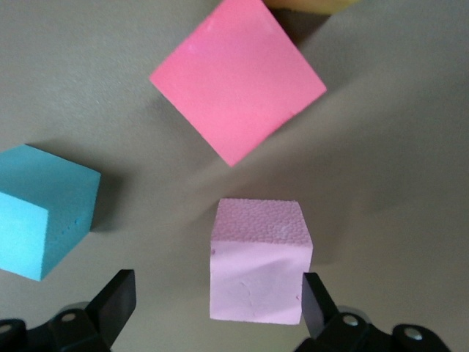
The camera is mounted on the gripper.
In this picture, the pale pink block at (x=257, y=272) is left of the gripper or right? Right.
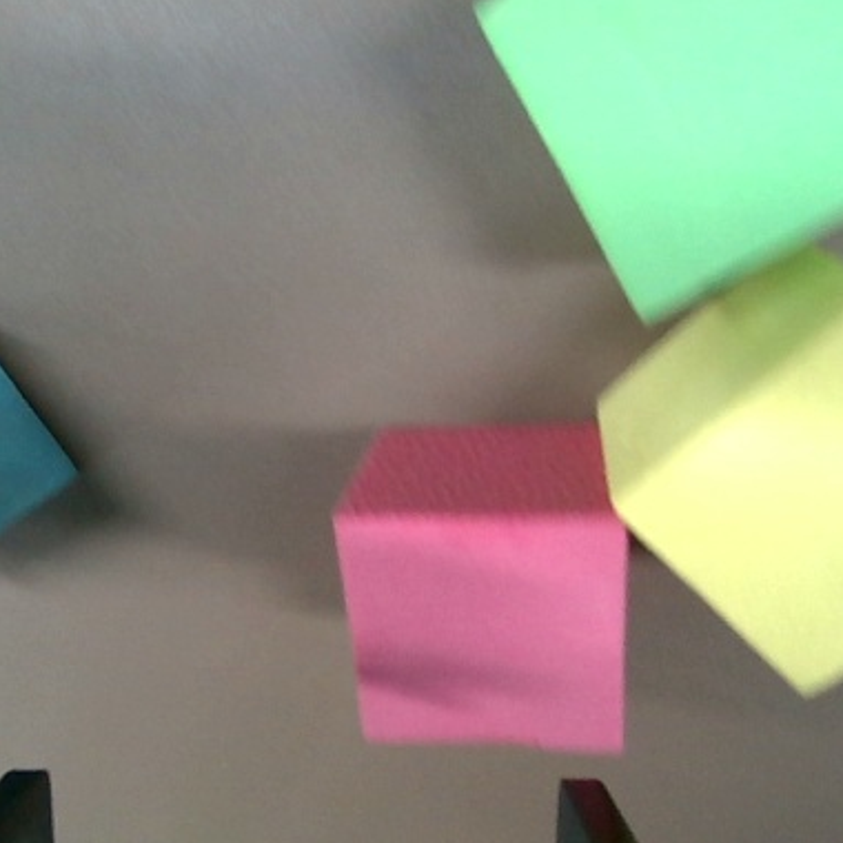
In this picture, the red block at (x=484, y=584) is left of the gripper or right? Right.
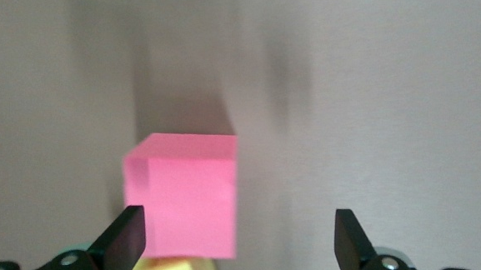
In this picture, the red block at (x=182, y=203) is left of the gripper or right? Left.
